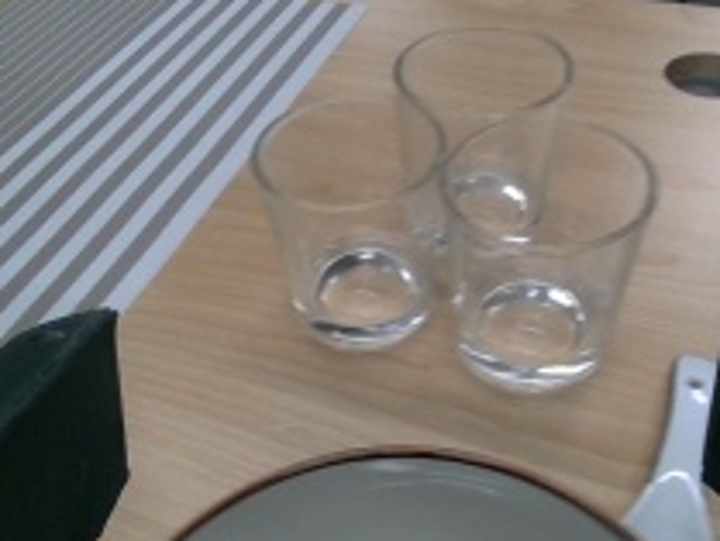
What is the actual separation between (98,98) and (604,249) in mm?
368

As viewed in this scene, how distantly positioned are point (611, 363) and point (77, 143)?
0.33 metres

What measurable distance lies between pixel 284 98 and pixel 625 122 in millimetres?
201

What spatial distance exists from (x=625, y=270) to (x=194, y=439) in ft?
0.57

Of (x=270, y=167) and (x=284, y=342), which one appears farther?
(x=284, y=342)

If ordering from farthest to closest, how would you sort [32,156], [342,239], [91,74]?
[91,74] → [32,156] → [342,239]

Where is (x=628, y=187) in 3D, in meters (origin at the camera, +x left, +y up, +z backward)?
(-0.097, 0.030, -0.271)

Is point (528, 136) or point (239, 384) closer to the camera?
point (528, 136)

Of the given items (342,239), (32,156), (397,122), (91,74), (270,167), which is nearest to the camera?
(342,239)

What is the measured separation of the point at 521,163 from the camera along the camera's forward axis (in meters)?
0.30

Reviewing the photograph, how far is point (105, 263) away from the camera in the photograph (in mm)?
374

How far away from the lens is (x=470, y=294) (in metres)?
0.27

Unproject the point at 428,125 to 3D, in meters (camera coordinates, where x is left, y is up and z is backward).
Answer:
(-0.027, 0.056, -0.292)

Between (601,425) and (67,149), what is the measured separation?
34.0 centimetres

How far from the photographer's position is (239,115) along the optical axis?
459 mm

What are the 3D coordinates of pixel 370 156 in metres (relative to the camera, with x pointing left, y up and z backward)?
(-0.004, 0.049, -0.326)

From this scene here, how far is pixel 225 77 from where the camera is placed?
49.1 centimetres

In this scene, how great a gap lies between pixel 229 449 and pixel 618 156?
0.605 feet

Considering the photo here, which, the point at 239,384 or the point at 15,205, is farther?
the point at 15,205

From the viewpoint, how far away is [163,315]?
347mm

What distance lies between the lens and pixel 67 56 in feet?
1.75

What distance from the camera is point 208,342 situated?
0.33 meters

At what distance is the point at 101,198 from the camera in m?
0.41
